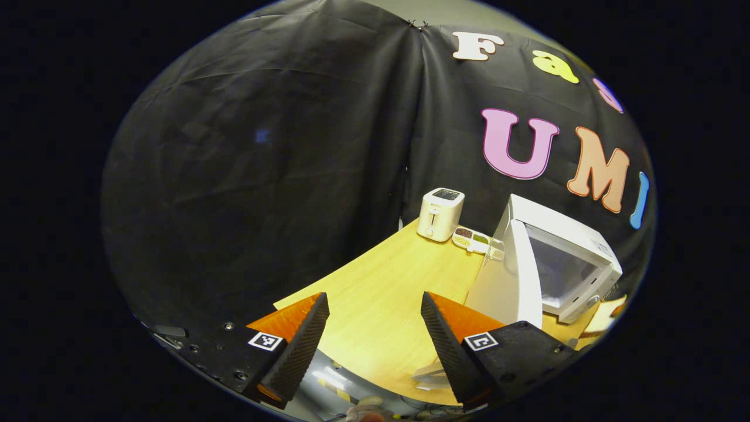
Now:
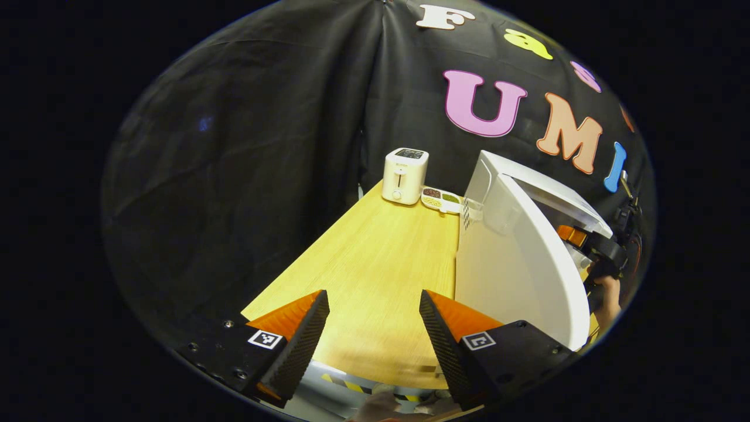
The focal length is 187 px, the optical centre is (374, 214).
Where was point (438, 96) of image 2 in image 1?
[477, 136]
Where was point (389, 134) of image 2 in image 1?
[431, 173]
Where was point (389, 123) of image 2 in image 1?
[432, 163]
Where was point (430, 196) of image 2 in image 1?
[462, 235]
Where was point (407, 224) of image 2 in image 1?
[434, 258]
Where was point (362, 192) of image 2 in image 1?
[402, 225]
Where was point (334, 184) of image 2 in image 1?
[377, 215]
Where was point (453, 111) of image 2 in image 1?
[490, 152]
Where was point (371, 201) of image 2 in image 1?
[407, 235]
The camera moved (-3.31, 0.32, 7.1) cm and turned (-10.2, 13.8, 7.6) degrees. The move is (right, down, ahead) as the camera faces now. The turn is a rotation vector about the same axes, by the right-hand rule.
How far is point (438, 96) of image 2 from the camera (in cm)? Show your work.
Match in image 1: (477, 136)
Lens distortion: too large to triangulate
Depth ≈ 56.8 cm
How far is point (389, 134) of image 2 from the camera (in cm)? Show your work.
Match in image 1: (431, 173)
Lens distortion: too large to triangulate
Depth ≈ 72.5 cm
